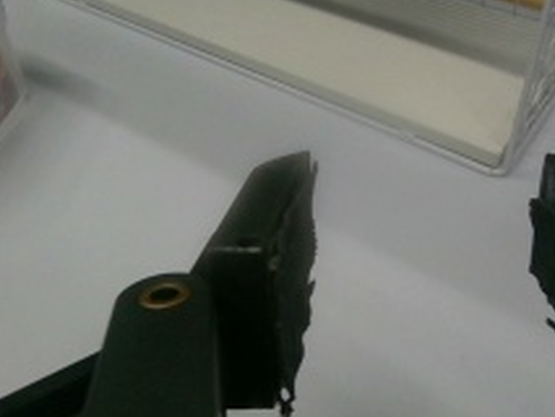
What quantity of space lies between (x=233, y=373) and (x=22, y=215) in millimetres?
250

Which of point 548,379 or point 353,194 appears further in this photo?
point 353,194

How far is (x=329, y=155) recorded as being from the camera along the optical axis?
316mm

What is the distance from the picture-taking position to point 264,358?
0.263 ft

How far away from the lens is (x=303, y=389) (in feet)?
0.73

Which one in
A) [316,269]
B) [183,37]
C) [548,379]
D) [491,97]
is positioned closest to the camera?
[548,379]

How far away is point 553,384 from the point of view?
0.698 feet

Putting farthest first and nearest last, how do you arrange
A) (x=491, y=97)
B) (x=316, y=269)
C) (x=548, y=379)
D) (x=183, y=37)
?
(x=183, y=37)
(x=491, y=97)
(x=316, y=269)
(x=548, y=379)

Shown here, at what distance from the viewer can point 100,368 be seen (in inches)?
2.49

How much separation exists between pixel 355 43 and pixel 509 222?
0.546ft

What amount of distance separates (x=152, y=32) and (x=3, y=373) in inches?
10.10

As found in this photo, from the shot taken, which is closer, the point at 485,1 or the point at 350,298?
the point at 350,298

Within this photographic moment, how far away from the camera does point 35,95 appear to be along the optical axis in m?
0.38

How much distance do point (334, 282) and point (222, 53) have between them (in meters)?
0.20

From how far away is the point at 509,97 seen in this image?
0.32 metres

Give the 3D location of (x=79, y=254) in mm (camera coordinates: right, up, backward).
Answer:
(-90, -21, -280)

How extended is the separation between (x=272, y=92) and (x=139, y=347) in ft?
1.01

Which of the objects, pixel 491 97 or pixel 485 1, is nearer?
pixel 491 97

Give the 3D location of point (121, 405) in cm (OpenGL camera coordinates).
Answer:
(-1.5, -1.9, -5.8)

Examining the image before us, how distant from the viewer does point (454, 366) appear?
0.22m

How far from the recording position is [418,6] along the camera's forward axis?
0.40 m

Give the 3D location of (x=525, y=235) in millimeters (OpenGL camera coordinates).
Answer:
(122, -14, -264)

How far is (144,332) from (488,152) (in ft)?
0.85
